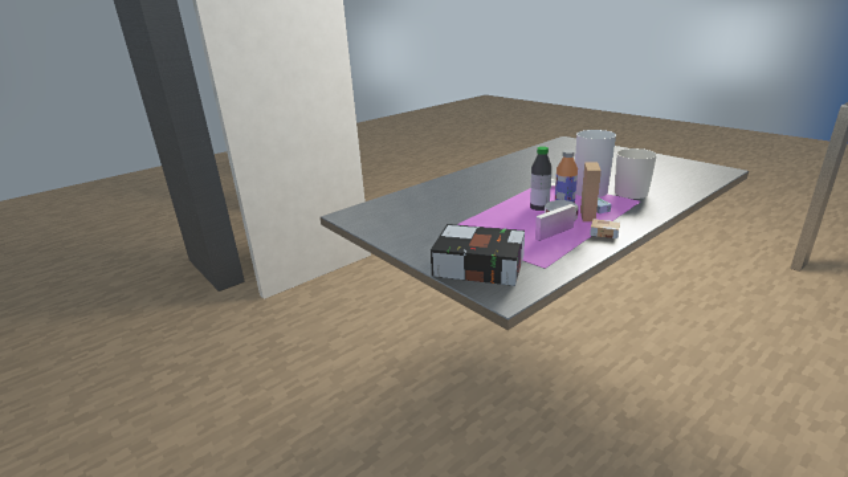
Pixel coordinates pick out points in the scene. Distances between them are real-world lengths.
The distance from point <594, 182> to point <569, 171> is 0.101 metres.
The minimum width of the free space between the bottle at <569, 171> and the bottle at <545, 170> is 0.016 metres.
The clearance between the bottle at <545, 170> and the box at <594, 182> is 0.082 metres.
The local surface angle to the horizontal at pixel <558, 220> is 89 degrees.
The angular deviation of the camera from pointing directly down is 64 degrees.
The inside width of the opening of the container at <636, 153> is 0.101 metres.
